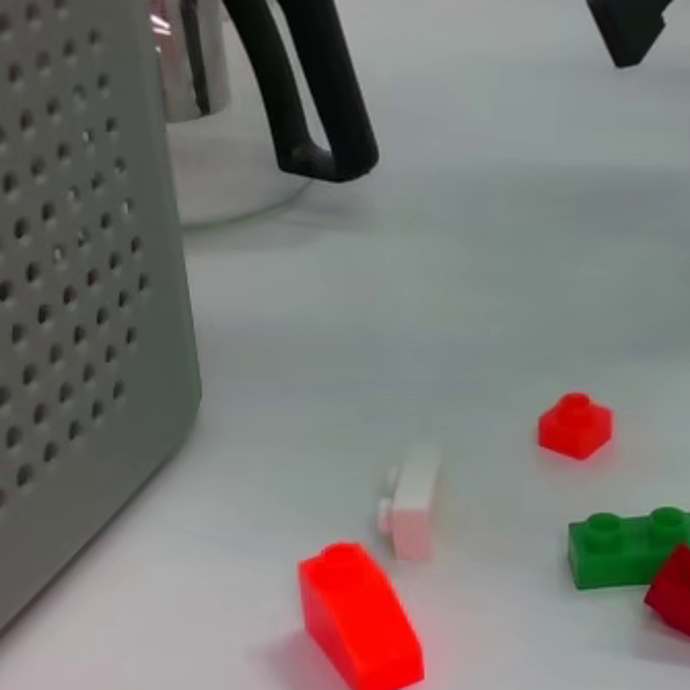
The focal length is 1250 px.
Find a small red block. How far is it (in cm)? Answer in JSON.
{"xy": [575, 427], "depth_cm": 35.5}
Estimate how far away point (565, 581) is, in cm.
30.8
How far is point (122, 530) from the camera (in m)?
0.33
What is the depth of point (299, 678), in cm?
28.3
